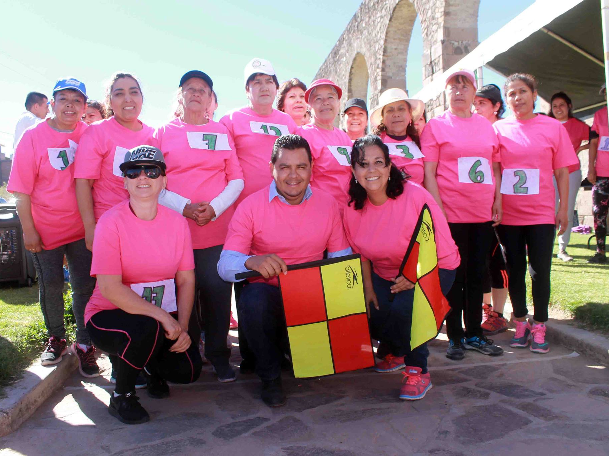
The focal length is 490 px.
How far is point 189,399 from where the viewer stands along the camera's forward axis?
9.16 feet

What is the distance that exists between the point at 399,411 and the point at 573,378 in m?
1.15

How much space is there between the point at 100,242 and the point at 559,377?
8.95 feet

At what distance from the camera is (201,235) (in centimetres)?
312

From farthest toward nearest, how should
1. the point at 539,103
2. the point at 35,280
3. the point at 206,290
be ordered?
1. the point at 539,103
2. the point at 35,280
3. the point at 206,290

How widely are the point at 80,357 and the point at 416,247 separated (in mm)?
2296

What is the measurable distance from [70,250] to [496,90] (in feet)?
11.7

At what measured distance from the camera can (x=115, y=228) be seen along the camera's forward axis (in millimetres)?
2536

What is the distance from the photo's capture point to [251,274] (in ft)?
8.58

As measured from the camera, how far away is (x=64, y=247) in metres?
3.24

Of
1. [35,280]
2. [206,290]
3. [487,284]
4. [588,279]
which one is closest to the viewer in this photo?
[206,290]

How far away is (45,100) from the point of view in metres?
5.40

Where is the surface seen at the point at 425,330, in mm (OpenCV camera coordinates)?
(660, 565, 2678)

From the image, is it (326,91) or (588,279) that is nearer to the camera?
(326,91)

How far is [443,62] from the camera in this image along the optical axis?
8.27 m

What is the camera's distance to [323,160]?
3.38 m

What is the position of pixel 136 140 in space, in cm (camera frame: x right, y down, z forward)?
(-109, -57, 313)

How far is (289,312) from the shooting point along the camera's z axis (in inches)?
104

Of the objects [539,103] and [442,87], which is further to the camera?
[539,103]

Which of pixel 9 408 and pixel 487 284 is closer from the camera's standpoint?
pixel 9 408

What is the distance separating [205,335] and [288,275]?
855 mm

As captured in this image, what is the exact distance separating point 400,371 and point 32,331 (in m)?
2.61

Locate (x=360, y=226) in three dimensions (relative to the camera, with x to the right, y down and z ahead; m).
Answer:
(0.34, -0.01, 2.99)
